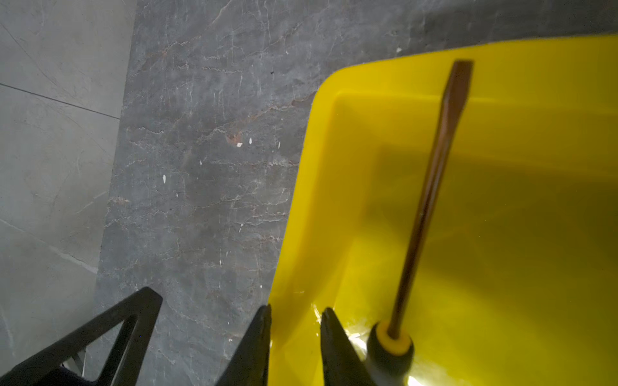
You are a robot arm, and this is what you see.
Distance to point column 184, row 217 exceeds distance to point column 510, row 251 by how much? In cm, please. Number only.
13.0
Distance to point column 193, row 108 exceeds distance to point column 432, row 84 by how much? In cm, please. Number only.
16.6
Distance to point column 260, row 250 exceeds distance to point column 353, row 268 by how much? In cm, please. Number only.
4.2
how far away is point column 286, row 200 from the camera in this shot
In cm, please. Number only.
17.6
How far does point column 510, row 251 sit from point column 286, row 200? In cm, please. Number only.
13.7
